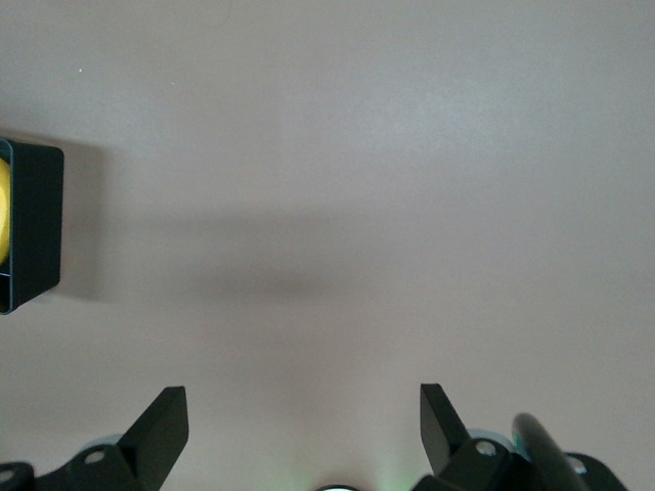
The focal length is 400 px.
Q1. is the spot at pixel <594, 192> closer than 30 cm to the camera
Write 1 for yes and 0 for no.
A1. 0

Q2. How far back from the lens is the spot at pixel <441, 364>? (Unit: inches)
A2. 24.8 in

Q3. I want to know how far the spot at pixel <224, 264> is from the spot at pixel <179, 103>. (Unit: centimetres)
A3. 24.6 cm

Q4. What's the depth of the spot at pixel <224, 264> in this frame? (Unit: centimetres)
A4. 62.0 cm

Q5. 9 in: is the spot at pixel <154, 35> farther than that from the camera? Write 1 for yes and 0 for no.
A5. 1

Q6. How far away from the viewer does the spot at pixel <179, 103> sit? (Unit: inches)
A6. 22.5 in

